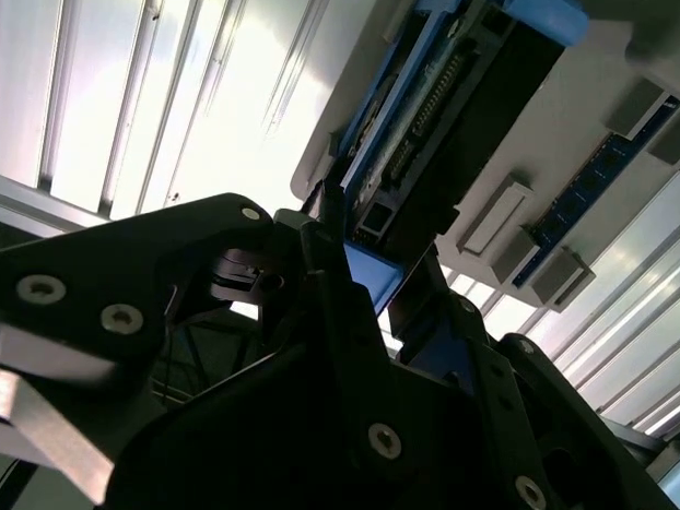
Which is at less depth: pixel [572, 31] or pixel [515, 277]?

pixel [572, 31]

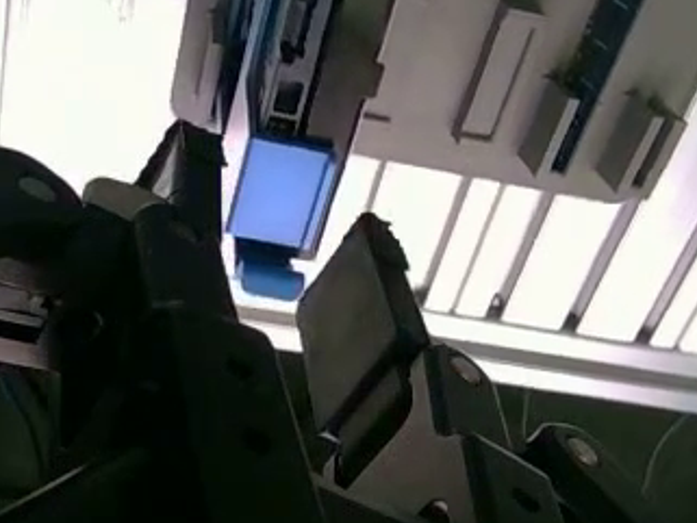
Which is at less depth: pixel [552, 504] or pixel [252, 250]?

pixel [552, 504]

